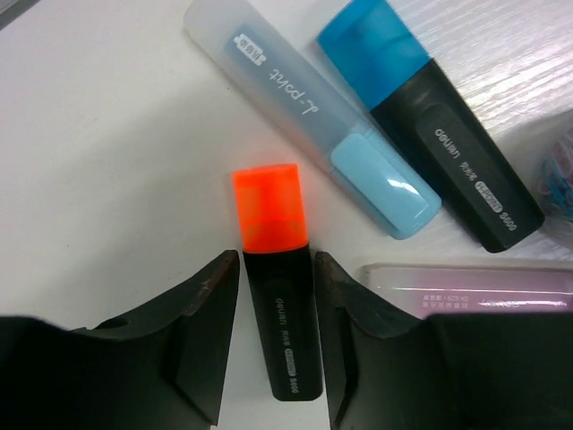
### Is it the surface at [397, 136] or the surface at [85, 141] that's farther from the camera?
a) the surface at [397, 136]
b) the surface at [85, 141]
b

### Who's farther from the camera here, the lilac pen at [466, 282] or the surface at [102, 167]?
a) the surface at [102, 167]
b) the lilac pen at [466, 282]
a

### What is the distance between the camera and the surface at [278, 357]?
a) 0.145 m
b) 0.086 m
a

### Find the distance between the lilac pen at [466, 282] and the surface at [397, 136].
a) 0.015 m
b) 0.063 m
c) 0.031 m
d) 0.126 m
b

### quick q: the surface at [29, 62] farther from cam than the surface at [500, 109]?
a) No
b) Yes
b

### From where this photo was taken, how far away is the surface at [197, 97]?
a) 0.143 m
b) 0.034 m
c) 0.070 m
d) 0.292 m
a

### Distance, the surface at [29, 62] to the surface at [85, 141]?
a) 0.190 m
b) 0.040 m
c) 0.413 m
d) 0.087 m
b

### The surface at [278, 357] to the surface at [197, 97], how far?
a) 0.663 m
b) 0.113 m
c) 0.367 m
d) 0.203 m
b

